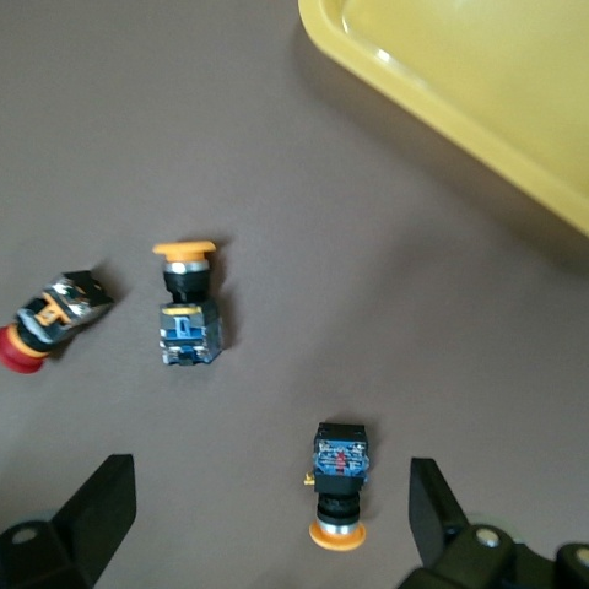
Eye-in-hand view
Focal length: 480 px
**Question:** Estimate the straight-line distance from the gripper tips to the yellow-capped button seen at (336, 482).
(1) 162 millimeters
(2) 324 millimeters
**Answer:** (1)

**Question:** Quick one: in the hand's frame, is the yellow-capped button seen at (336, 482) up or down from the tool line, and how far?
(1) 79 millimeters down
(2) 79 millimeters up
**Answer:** (1)

